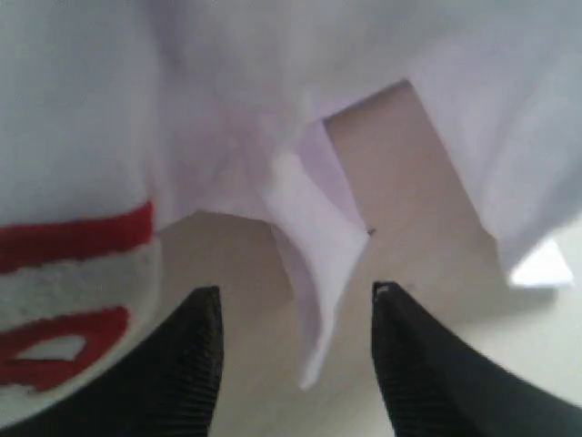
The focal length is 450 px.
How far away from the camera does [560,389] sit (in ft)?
0.671

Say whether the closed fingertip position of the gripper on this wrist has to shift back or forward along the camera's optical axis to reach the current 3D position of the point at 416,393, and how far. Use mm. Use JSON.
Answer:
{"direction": "back", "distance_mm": 34}

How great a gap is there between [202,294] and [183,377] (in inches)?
1.03

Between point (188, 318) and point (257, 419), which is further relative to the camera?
point (257, 419)

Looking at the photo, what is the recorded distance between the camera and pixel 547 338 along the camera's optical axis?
212mm

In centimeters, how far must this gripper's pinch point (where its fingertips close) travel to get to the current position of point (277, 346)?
10.2

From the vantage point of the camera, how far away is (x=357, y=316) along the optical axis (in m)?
0.218

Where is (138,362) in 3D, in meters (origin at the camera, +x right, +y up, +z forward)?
(-0.027, -0.029, 0.081)

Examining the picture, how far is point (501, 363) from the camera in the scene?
8.23 inches

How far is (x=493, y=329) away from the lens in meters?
0.214

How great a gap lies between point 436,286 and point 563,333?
0.198 ft

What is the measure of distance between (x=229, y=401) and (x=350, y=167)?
0.131 m

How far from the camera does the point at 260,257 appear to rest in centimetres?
22.9

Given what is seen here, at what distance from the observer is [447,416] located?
6.9 cm

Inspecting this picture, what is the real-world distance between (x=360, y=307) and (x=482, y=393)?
153mm

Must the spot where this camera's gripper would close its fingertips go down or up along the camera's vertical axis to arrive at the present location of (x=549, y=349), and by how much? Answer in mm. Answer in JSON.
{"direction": "down", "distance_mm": 38}

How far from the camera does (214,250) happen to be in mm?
231

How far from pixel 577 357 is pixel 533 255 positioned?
0.049m

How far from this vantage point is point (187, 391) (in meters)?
0.090

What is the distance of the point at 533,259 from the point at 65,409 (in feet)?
0.721

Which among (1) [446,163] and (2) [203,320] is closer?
(2) [203,320]

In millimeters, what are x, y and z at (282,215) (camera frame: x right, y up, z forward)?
(-4, -9, 228)

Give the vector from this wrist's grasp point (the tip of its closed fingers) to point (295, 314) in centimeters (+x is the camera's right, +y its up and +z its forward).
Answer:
(0.1, -2.5, 9.9)

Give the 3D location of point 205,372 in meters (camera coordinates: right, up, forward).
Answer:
(-0.019, -0.040, 0.103)
